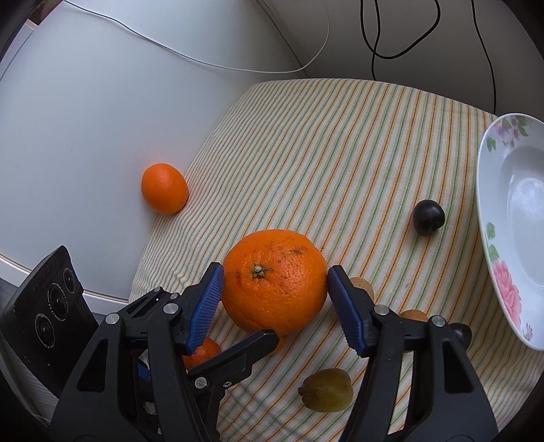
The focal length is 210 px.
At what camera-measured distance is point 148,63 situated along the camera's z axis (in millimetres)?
198

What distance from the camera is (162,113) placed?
0.821 feet

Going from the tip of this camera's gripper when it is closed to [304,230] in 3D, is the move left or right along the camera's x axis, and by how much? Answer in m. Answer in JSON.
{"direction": "right", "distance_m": 0.024}

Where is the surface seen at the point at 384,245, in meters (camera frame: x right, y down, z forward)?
(0.077, 0.022, 0.130)

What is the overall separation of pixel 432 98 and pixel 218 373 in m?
0.28

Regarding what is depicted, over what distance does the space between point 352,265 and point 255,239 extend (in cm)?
7.1

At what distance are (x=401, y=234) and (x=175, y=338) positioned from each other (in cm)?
14.5

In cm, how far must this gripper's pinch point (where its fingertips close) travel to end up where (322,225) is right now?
5.7

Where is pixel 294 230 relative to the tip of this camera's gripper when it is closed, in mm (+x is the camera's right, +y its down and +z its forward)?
(16, -24, 44)

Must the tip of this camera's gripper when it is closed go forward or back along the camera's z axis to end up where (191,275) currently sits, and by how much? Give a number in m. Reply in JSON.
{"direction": "forward", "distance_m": 0.084}

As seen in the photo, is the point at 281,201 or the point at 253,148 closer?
the point at 281,201

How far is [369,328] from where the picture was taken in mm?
66

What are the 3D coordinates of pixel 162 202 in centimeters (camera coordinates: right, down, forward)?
(-14.7, -1.6, 25.0)

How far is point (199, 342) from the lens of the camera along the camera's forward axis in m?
0.07

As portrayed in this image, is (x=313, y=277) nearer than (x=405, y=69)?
Yes

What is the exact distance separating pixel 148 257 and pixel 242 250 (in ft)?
0.77

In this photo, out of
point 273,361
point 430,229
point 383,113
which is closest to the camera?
point 430,229

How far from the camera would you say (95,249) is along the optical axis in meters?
0.24

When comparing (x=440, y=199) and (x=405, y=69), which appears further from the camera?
(x=405, y=69)

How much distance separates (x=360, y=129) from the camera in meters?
0.17

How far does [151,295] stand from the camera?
0.488 ft

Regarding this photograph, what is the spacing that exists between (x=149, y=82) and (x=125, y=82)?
0.04m

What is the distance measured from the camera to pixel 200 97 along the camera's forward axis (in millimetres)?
282

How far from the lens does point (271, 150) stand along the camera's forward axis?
0.733 ft

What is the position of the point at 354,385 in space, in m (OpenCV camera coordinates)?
(0.054, 0.115, 0.098)

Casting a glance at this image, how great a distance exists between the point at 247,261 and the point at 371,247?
86 millimetres

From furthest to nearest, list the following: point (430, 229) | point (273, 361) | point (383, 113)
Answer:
1. point (383, 113)
2. point (273, 361)
3. point (430, 229)
